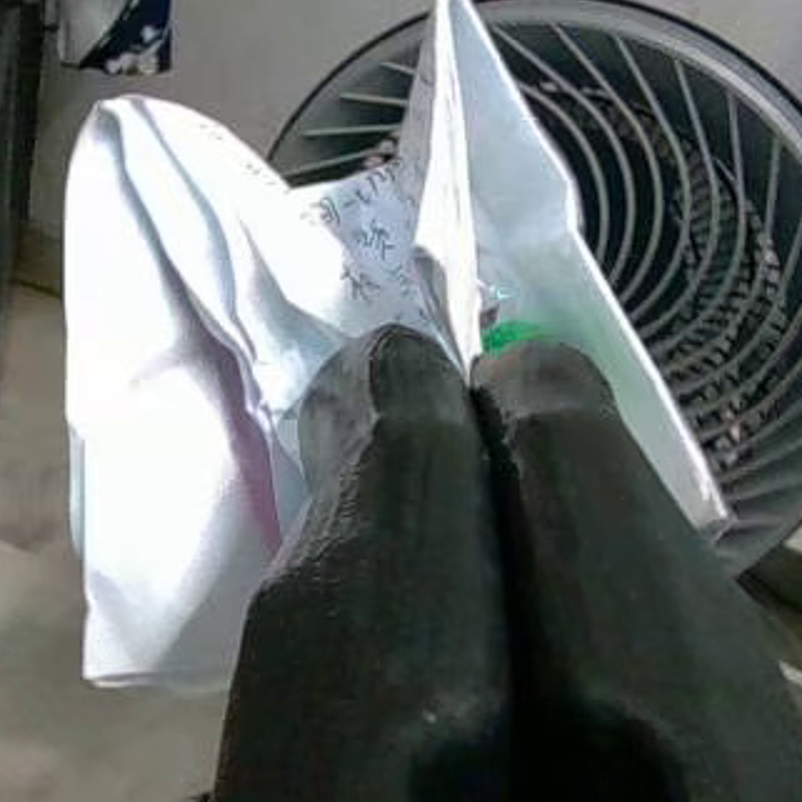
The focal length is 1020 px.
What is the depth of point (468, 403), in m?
0.091
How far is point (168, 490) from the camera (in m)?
0.118
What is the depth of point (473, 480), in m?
0.070
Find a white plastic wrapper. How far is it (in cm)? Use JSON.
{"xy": [216, 278], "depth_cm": 12.3}
